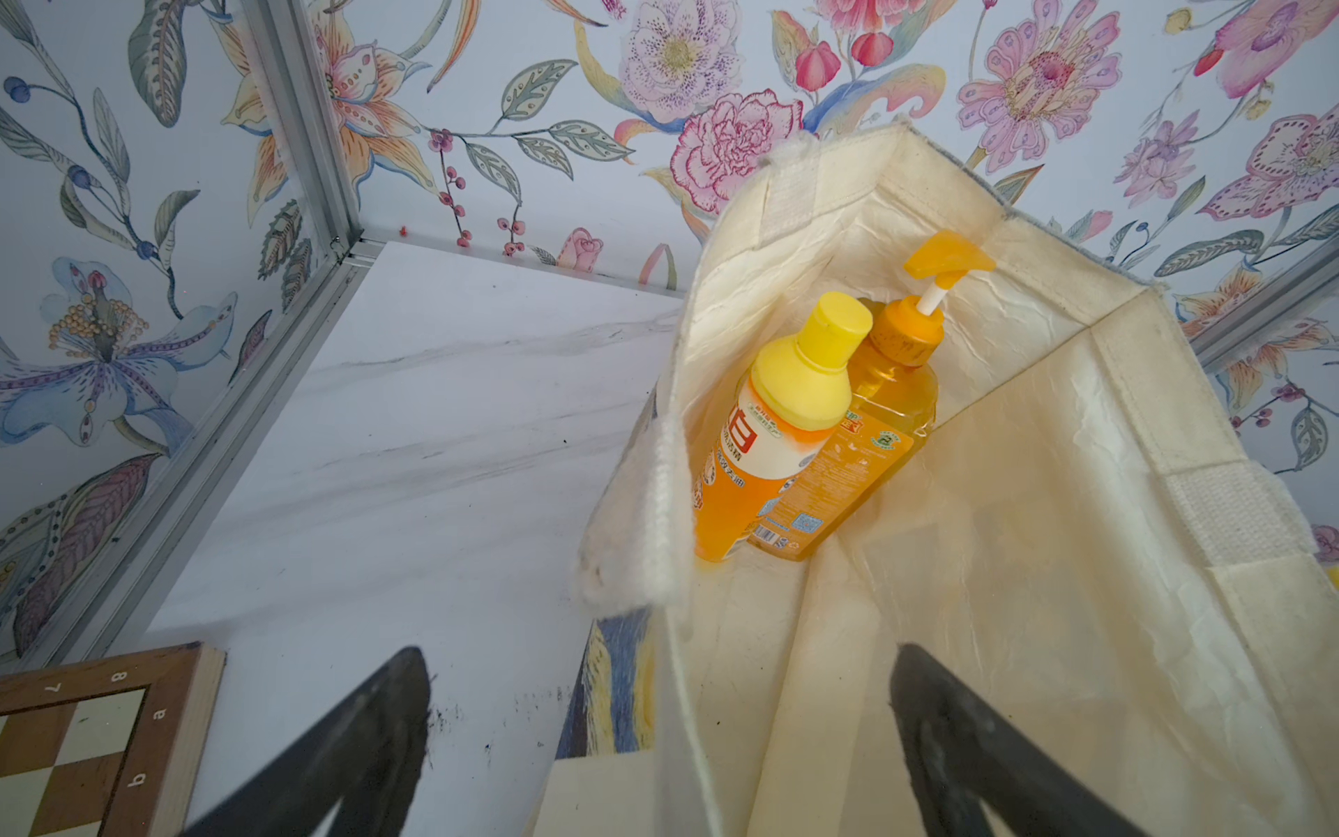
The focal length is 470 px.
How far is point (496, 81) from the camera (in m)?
0.455
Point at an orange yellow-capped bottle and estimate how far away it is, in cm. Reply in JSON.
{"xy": [788, 411], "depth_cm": 23.4}
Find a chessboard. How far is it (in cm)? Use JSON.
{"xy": [104, 725], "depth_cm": 23.0}
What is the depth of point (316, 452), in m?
0.371
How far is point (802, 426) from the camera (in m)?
0.237
